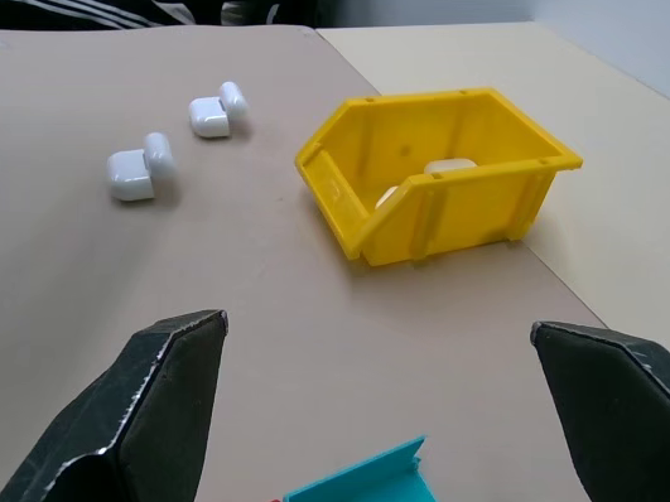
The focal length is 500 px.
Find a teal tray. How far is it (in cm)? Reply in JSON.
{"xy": [380, 492], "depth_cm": 22.9}
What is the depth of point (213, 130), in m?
0.441
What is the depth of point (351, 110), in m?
0.365
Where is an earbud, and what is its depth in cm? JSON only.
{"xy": [133, 170], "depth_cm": 36.6}
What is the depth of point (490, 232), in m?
0.371
